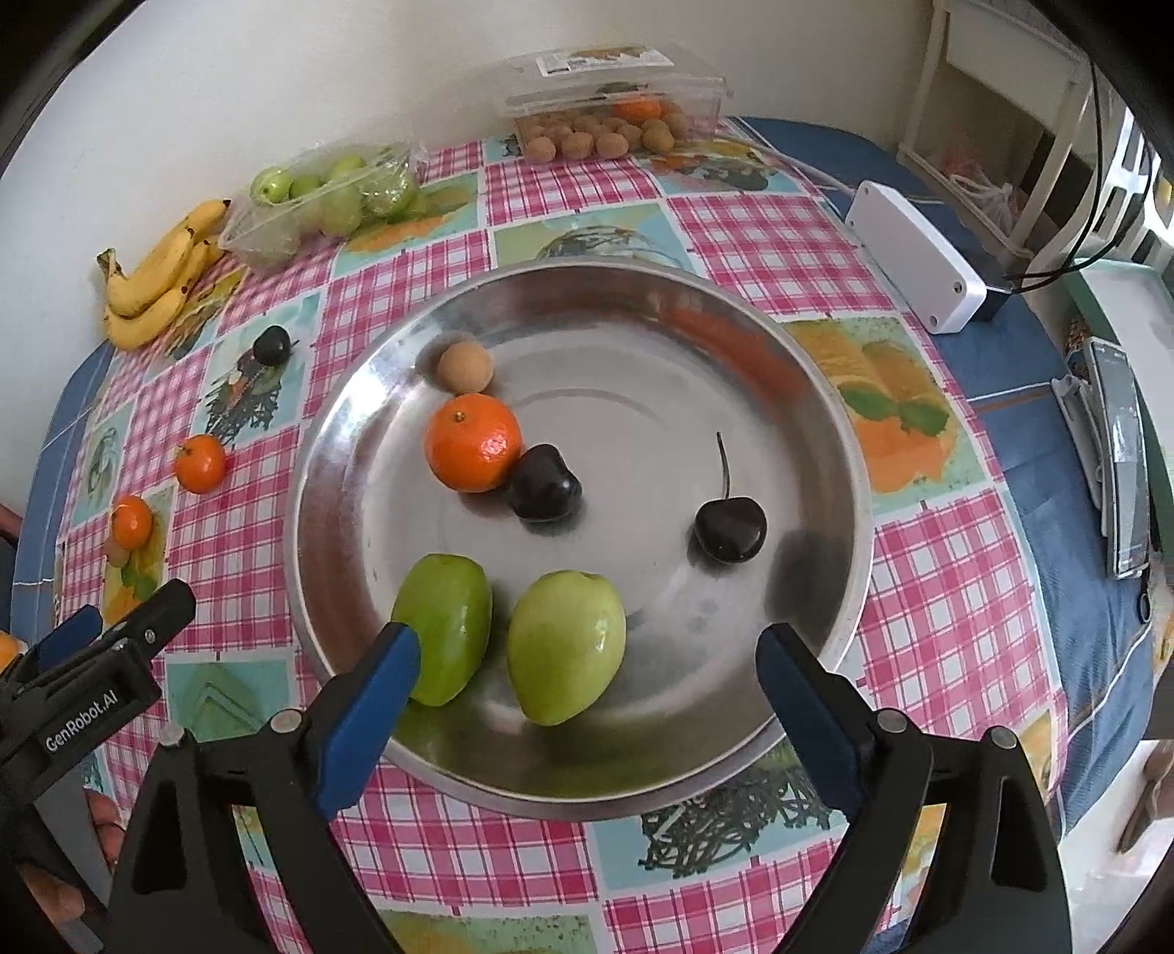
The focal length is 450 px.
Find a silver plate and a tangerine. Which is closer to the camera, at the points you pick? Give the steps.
Silver plate: at (625, 362), depth ≈ 21.0 cm
Tangerine: at (475, 435), depth ≈ 16.7 cm
Comparison: 16.7 < 21.0
Closer to the camera: tangerine
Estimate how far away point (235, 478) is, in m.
0.213
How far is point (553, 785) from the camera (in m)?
0.127
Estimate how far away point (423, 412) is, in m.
0.209
